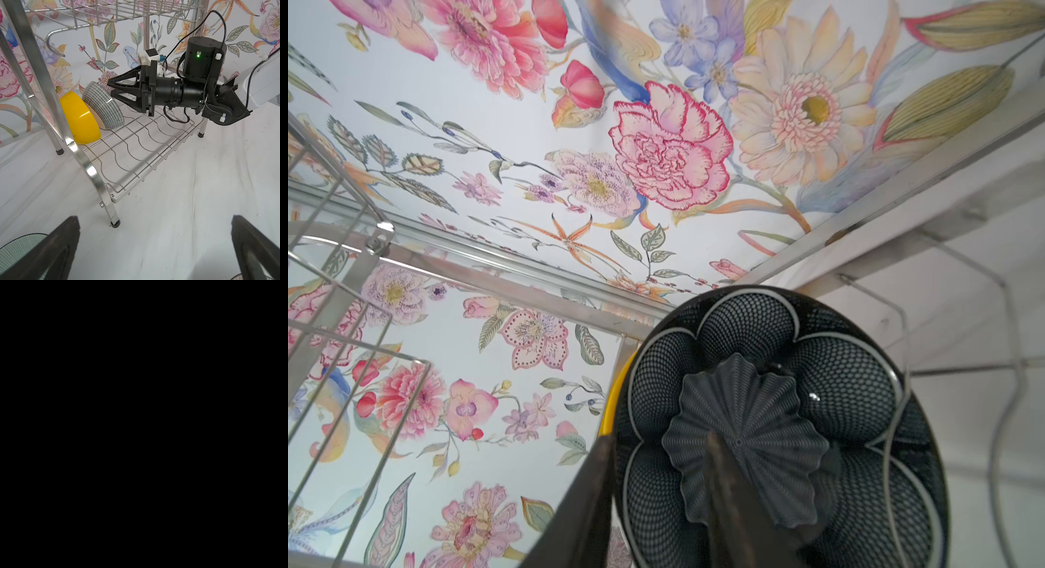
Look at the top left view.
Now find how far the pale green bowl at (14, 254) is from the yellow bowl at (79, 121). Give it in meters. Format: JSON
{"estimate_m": 0.202}
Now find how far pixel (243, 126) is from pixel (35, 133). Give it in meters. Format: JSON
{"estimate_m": 0.621}
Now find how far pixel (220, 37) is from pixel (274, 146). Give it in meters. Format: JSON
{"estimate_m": 0.511}
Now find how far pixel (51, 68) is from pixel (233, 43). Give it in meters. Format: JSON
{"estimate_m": 0.701}
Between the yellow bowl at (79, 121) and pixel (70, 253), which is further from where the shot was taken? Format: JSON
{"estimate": "yellow bowl at (79, 121)"}
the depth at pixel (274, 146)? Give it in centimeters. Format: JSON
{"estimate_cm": 40.9}
